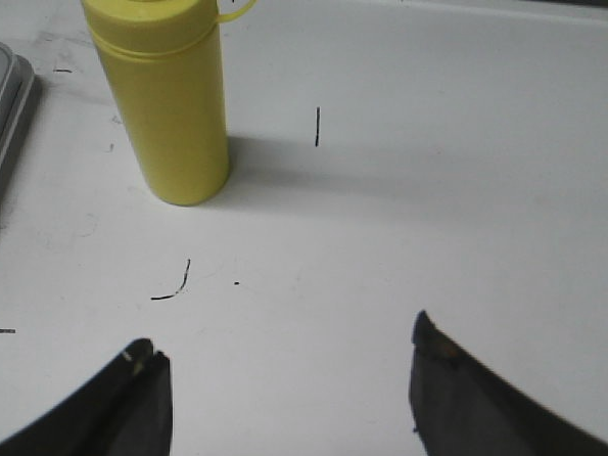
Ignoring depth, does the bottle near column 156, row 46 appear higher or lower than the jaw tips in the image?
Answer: Higher
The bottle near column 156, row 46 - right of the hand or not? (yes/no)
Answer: No
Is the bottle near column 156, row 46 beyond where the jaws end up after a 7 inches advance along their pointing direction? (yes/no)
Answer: No
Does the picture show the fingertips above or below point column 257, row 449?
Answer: Above
